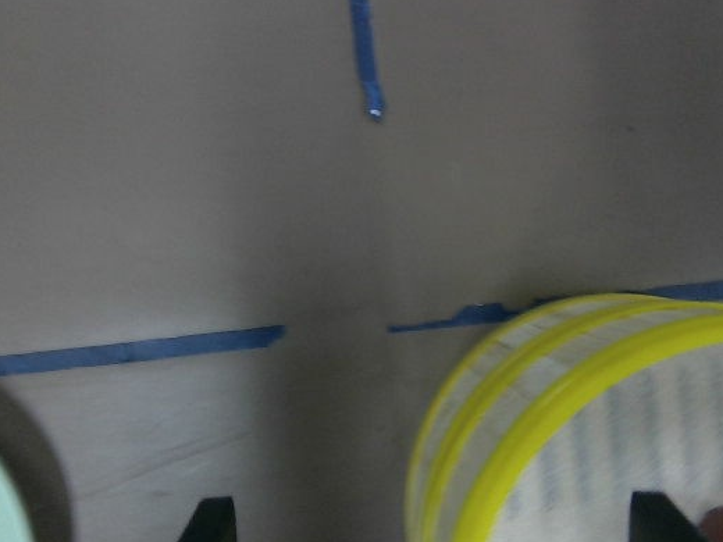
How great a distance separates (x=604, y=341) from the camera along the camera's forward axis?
0.860ft

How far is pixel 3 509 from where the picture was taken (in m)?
0.35

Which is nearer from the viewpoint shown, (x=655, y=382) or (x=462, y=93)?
(x=655, y=382)

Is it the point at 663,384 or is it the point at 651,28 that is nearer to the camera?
the point at 663,384

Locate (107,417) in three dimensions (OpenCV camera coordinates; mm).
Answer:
(-136, 79, 348)

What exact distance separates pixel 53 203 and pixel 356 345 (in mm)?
179

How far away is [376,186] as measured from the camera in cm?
34.7

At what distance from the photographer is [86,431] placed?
0.35 meters

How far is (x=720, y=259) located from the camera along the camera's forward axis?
0.35m

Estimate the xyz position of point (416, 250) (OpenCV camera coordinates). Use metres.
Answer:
(0.030, -0.011, 0.349)

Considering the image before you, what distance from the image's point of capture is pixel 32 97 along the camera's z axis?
1.129 ft

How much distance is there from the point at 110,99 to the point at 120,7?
0.05 m

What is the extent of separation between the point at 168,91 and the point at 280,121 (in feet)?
0.20

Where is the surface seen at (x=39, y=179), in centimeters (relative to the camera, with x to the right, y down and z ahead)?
(-17.1, -4.8, 34.8)

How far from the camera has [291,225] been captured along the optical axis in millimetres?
349

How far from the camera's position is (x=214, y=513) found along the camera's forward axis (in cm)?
13.7

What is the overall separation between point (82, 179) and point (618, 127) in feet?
0.94

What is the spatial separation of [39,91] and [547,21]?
26.9 centimetres

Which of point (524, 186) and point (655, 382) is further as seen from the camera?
point (524, 186)

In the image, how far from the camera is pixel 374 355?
352mm

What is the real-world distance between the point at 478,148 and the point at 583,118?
5.8 centimetres
